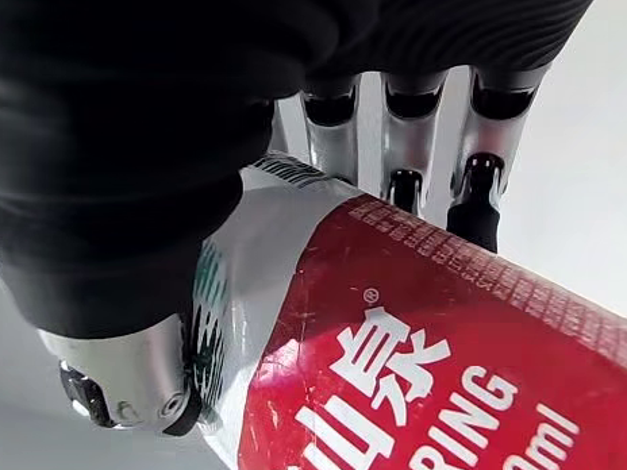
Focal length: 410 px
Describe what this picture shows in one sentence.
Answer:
A black and silver robot hand is holding a bottle with a red and white label against a pale background.
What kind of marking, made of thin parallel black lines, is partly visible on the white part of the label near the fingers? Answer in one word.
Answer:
Barcode
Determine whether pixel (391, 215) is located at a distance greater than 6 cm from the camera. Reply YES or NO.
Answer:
YES
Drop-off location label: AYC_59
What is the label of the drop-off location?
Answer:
The drop-off location is labelled AYC_59.
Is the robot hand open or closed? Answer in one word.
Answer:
Closed
